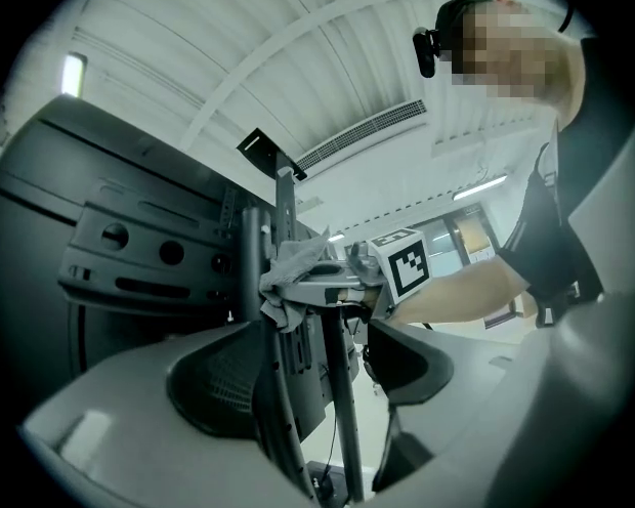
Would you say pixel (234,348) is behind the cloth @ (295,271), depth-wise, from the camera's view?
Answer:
nope
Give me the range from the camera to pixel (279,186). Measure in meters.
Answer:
0.369 meters
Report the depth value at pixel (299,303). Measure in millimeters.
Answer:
190 millimeters
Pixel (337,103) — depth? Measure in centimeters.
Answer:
106.3 centimeters
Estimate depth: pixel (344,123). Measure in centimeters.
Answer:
126.8 centimeters
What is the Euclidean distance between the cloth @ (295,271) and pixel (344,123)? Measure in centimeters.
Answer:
175.7 centimeters
